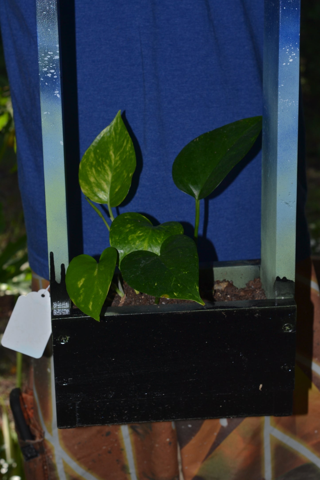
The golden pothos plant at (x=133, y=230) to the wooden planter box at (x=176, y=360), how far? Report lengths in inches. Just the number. 4.9
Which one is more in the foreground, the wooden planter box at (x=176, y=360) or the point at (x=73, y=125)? wooden planter box at (x=176, y=360)
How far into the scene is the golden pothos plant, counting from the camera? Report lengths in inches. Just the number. 25.3
